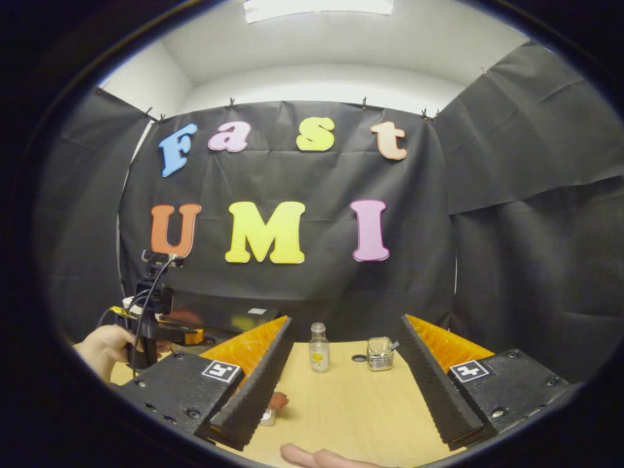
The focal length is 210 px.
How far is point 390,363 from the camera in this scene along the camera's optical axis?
474 millimetres

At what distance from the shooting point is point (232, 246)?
880 millimetres

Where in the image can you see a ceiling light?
(318, 6)

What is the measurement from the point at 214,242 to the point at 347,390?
0.829 metres

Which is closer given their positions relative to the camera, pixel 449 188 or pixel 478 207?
pixel 478 207

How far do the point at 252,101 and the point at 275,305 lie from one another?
132.5 cm

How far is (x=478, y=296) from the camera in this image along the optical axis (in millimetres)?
612

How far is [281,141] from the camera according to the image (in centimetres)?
96.3

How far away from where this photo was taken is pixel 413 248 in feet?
2.844

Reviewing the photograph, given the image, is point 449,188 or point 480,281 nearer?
point 480,281

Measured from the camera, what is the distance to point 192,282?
33.10 inches

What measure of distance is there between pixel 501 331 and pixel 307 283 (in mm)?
829

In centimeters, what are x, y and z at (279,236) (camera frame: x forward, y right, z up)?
(89.2, -14.3, -1.4)

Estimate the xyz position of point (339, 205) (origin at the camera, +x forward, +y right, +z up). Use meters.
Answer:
(0.910, 0.121, 0.143)

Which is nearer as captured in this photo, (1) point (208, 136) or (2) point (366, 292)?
(2) point (366, 292)

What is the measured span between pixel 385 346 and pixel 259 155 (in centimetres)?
104.6

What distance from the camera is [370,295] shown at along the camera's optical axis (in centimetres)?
83.8

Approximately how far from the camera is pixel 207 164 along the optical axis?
0.928 metres
